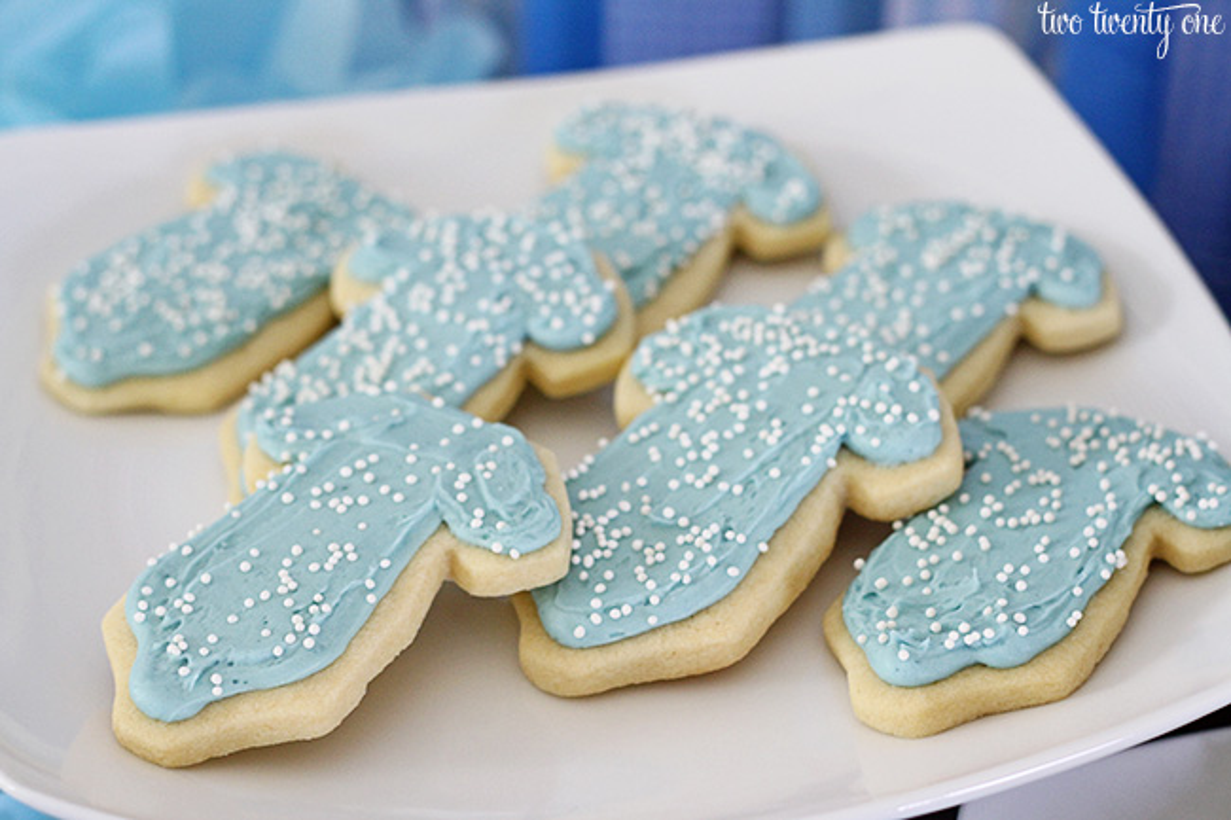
sensor-to-onesie-shaped sugar cookie seen at <326, 574> distance: 34.6 cm
